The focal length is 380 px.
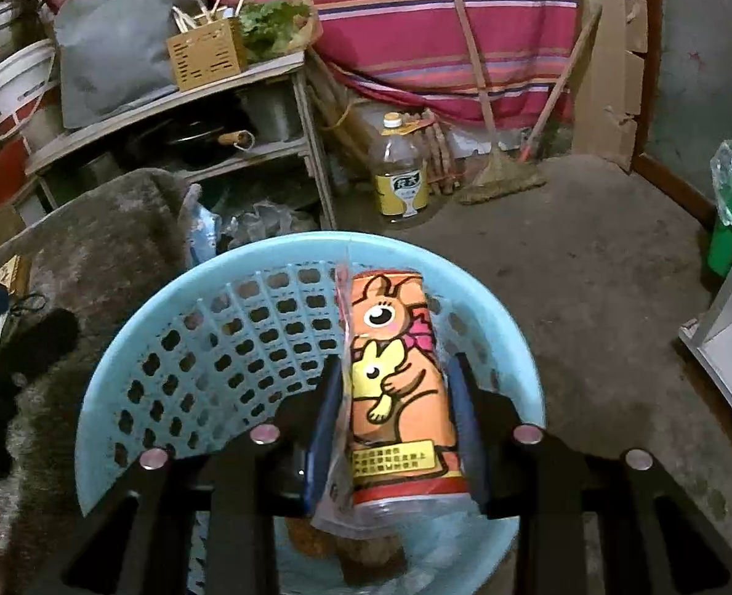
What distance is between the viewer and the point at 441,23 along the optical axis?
95.7 centimetres

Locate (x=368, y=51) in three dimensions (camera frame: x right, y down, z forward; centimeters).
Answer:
(-0.5, -75.7, 99.8)

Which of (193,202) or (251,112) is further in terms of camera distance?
(251,112)

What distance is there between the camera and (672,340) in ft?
2.189

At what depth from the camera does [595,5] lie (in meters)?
0.884

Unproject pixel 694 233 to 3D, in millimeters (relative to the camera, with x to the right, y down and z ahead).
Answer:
(1069, -184, 882)

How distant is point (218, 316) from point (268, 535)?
0.229 m

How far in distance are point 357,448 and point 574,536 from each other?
64mm

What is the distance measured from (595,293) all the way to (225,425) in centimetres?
87.2

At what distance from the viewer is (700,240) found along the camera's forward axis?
853 mm

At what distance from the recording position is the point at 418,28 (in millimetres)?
965

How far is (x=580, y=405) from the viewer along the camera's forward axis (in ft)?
2.086

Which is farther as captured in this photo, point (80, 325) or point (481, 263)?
point (481, 263)

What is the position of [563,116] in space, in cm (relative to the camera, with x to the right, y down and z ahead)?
(75.4, -68.6, 118.9)

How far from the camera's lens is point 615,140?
1.172 metres

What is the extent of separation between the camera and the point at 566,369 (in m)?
0.700

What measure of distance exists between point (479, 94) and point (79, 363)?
128.3cm

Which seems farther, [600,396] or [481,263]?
[481,263]

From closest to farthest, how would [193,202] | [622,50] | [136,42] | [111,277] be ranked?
1. [111,277]
2. [193,202]
3. [136,42]
4. [622,50]

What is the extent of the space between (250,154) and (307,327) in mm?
640

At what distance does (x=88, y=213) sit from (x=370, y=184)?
87.4 centimetres

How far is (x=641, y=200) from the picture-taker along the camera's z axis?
104.0 cm

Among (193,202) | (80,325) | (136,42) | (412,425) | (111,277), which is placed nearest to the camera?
(412,425)
